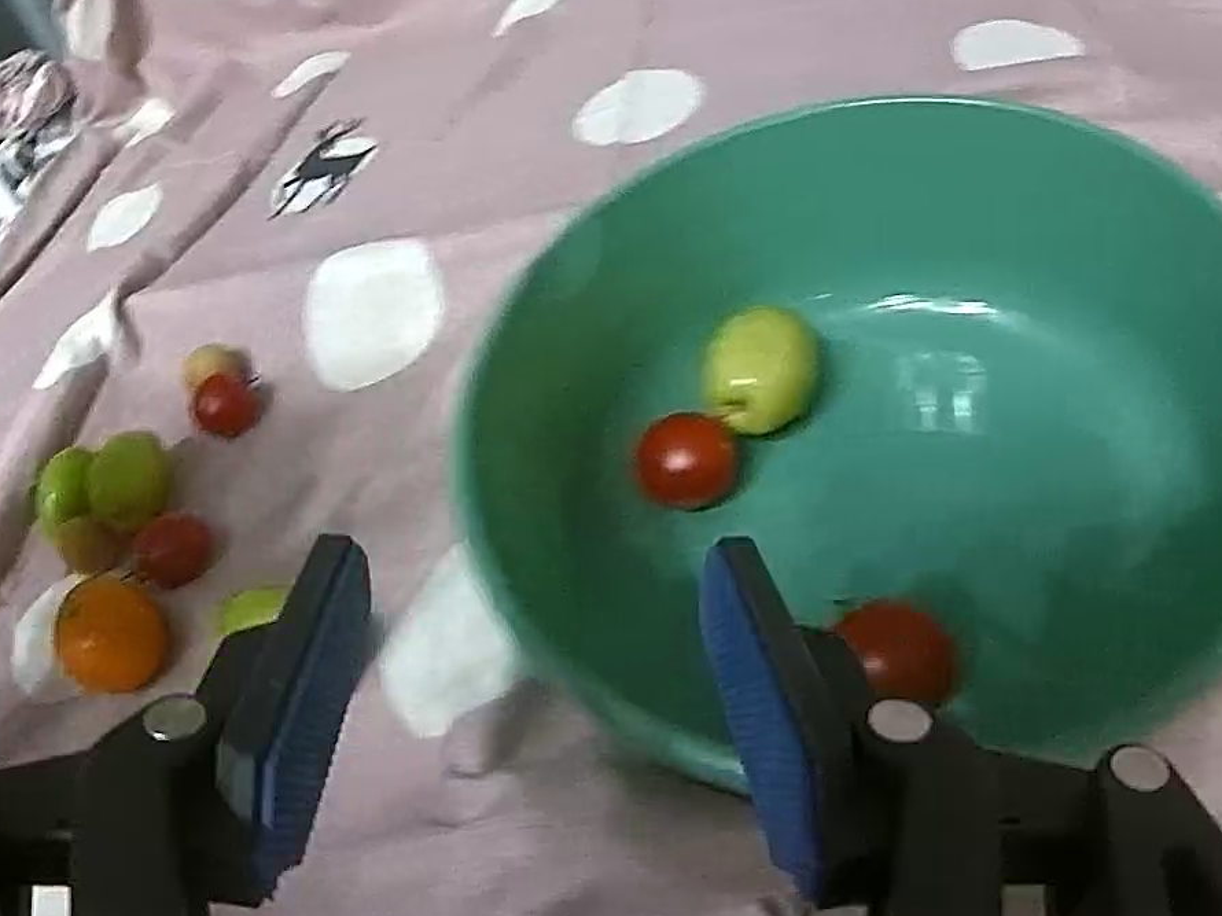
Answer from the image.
Q: Judging by the image, how wide do you think the yellow-green fruit @ (761, 356) is?
A: About 0.04 m.
Q: Please work out how wide the red tomato @ (685, 455) is.
A: About 0.03 m.
Q: Determine whether the green bowl or the orange is closer to the camera.
A: The green bowl.
Q: For this image, determine the depth of the red tomato @ (685, 455).
A: About 0.24 m.
